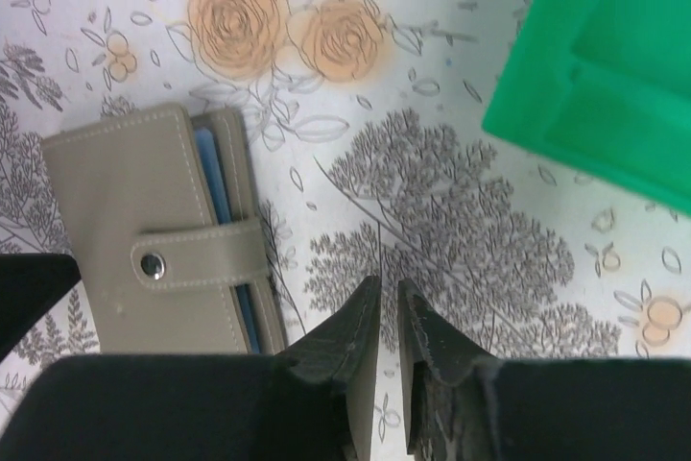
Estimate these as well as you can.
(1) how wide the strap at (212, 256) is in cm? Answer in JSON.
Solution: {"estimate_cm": 2.0}
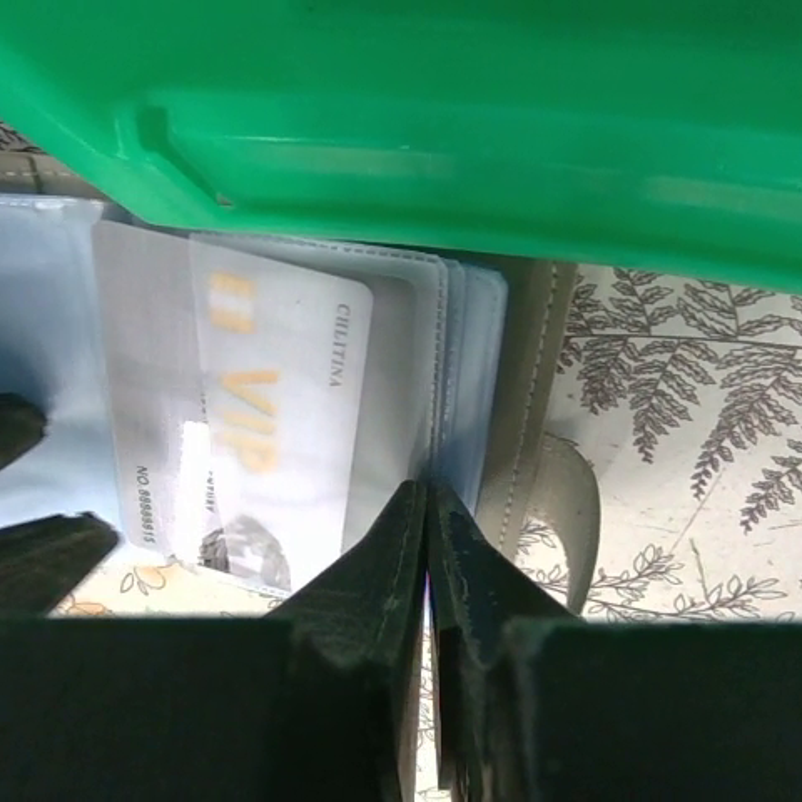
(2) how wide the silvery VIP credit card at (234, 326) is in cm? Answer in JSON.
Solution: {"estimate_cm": 5.2}
